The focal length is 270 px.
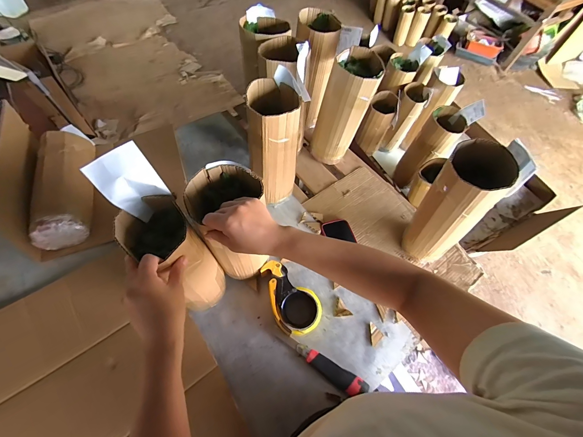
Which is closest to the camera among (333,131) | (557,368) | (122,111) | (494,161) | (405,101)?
(557,368)

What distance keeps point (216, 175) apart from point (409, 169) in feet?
3.112

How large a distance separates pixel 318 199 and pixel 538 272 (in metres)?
1.431

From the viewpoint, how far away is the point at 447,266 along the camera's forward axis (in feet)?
2.290

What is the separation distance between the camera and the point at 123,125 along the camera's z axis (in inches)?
76.05

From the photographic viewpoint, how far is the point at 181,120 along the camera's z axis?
6.106 ft

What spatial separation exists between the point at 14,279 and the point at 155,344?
0.617 metres

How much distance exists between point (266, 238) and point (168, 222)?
0.579 feet

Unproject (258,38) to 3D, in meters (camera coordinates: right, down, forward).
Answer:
(-0.079, -0.432, 0.643)

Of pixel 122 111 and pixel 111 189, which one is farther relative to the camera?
pixel 122 111

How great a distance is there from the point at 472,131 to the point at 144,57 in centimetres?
242.2

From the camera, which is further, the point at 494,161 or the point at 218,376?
the point at 218,376

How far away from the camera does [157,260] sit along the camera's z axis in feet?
1.155

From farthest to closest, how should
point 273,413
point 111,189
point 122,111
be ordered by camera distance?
point 122,111 → point 273,413 → point 111,189

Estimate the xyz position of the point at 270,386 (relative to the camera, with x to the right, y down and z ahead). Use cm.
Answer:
(-4.4, 34.5, 55.1)

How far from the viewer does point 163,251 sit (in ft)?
1.348

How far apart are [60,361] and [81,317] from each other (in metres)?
0.088

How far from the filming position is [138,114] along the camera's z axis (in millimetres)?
1994

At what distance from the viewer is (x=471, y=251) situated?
1060 millimetres

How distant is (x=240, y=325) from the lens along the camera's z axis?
0.611 metres

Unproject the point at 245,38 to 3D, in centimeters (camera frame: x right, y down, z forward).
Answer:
(-11.4, -44.2, 65.8)

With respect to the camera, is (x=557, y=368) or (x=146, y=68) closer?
(x=557, y=368)

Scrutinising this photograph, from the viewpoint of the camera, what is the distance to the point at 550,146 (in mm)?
1902
